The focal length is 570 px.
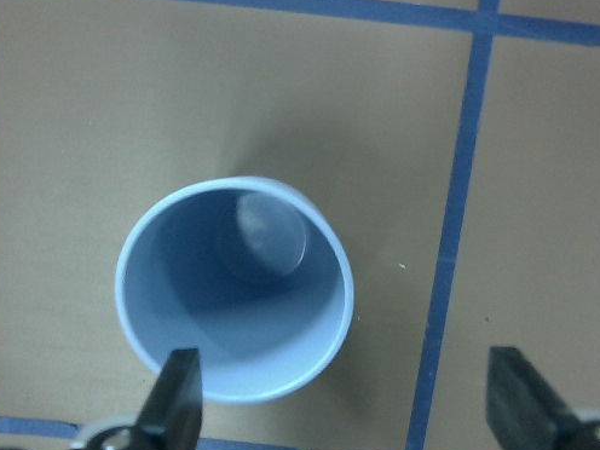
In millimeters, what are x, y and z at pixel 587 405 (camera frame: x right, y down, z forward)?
(154, 97, 300)

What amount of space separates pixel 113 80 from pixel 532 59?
201 millimetres

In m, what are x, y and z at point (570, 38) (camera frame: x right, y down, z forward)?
(0.127, -0.088, 0.266)

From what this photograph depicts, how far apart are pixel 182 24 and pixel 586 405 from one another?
0.937 feet

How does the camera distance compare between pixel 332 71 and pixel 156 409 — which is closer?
pixel 156 409

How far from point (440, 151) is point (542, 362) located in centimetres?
12.5

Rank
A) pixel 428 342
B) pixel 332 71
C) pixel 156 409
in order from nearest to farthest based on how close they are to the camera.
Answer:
1. pixel 156 409
2. pixel 332 71
3. pixel 428 342

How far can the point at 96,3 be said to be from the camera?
0.884 feet

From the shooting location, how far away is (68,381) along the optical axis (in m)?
0.306

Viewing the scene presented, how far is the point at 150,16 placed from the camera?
27.0 centimetres

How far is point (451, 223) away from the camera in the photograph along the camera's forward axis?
11.18 inches

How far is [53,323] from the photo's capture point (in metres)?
0.300

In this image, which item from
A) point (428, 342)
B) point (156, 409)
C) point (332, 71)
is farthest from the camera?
point (428, 342)

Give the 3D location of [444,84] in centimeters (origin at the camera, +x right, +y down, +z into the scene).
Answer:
(6.9, -6.7, 27.2)

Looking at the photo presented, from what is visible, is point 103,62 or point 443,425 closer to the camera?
point 103,62

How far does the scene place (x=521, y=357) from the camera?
0.130 m

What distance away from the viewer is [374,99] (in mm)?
274

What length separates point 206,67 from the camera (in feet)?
0.897

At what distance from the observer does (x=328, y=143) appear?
10.97 inches

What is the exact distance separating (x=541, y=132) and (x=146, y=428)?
0.783 ft

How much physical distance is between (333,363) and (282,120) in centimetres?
13.0

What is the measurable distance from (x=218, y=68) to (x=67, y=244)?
11.9cm

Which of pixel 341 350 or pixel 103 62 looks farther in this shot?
pixel 341 350
